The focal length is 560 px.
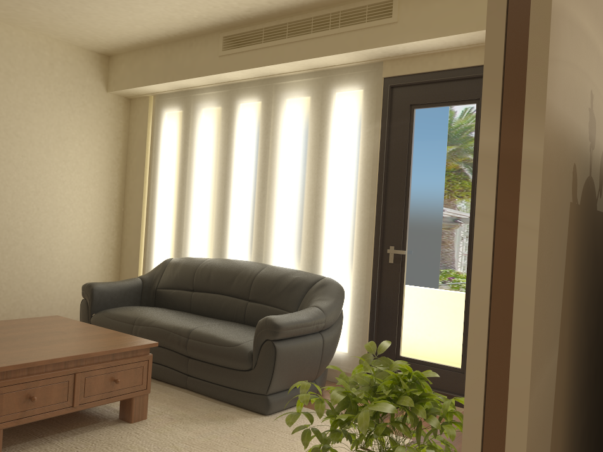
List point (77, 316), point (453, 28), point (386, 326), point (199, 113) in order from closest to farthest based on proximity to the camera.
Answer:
point (453, 28) → point (386, 326) → point (199, 113) → point (77, 316)

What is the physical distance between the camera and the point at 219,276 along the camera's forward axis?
4848 millimetres

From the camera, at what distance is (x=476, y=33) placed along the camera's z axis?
12.1 ft

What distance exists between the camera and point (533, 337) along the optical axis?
0.93 metres

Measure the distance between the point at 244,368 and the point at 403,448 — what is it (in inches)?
106

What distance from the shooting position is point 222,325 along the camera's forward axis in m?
4.28

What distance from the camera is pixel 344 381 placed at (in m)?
1.43

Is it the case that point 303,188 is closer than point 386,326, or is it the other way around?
point 386,326

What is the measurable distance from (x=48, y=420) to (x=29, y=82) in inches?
139

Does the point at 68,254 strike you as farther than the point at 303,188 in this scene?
Yes

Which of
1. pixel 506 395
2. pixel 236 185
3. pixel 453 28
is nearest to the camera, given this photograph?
pixel 506 395

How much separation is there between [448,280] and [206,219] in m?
2.54

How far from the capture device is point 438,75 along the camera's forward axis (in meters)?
4.13

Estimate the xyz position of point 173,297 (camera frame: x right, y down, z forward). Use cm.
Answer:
(-117, 65, 514)

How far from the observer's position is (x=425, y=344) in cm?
418

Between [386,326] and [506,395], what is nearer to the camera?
[506,395]

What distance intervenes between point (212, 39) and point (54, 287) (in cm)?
300

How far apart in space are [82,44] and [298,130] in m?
2.64

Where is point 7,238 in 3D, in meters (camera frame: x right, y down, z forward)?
(-2.82, 0.12, 5.45)

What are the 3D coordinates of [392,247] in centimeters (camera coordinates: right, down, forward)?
(70, 16, 434)

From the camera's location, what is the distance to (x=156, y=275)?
5413mm

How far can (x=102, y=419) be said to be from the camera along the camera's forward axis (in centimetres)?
346

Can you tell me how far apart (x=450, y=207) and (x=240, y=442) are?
2.18 m
